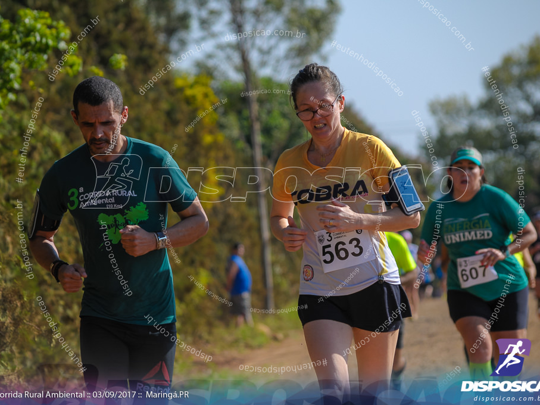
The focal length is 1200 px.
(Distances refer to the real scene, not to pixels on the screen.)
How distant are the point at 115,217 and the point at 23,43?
5.10m

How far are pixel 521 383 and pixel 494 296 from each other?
5.65 feet

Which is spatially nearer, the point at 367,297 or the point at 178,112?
the point at 367,297

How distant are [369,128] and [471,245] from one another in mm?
25941

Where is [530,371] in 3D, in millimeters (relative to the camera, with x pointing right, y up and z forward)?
(1983, -1291, 9131)

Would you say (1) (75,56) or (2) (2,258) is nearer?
(2) (2,258)

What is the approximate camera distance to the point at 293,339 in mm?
28437

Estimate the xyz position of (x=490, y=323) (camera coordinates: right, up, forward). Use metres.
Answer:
(1.79, -0.98, 9.73)

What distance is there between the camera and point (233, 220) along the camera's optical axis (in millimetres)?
30501

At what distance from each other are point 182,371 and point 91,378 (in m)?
11.3

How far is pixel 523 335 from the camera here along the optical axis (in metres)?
9.71

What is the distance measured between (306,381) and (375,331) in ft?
25.8

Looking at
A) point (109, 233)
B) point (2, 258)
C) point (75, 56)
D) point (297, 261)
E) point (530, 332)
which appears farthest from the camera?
point (297, 261)

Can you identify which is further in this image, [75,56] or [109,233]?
[75,56]

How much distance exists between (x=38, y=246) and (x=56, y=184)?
45 centimetres

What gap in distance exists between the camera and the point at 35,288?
1095cm

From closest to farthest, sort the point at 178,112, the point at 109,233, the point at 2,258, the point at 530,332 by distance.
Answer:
the point at 109,233
the point at 2,258
the point at 530,332
the point at 178,112

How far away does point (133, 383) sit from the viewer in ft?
21.0

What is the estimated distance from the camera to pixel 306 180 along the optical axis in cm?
697

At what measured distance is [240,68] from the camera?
28.2 m

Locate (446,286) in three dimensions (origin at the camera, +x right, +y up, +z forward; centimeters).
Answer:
(154, -73, 1041)

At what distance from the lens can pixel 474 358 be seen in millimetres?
9428

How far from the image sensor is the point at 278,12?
2850 cm
